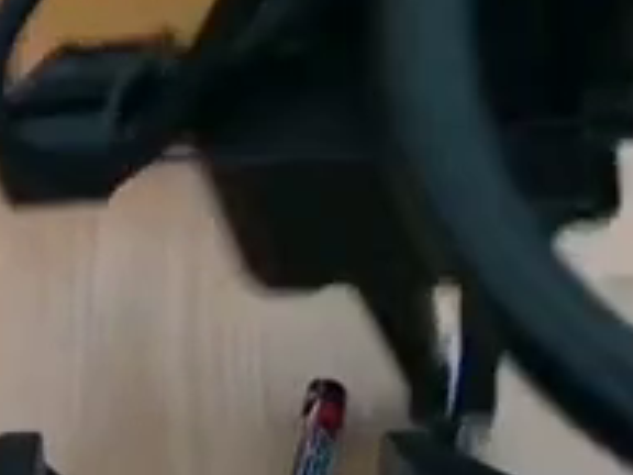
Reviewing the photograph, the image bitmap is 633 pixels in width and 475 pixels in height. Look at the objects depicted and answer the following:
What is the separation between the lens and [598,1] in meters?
0.168

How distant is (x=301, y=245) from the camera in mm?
171

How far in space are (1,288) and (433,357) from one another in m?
0.123

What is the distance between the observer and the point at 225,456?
255 mm

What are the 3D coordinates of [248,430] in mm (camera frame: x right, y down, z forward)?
(-17, 47, 262)

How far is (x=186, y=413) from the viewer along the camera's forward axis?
0.866 feet

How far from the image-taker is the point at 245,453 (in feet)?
0.842

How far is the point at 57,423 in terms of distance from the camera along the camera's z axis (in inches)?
10.19

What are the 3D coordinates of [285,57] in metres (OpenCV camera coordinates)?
(-0.006, -0.027, 0.163)

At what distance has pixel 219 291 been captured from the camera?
0.298 metres

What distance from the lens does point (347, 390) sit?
0.273 meters

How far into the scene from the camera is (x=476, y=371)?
0.256m

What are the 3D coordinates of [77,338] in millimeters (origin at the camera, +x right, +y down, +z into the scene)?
(-65, 27, 281)
